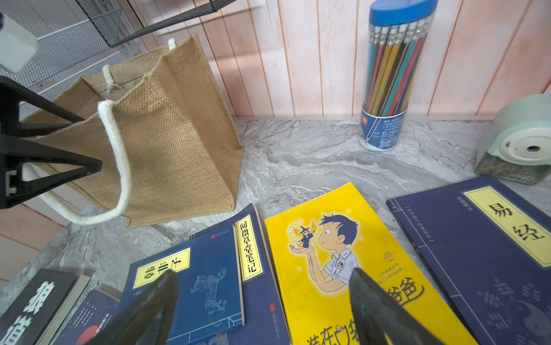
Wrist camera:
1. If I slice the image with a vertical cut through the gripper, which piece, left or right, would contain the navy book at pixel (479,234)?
right
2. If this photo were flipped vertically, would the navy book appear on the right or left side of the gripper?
right
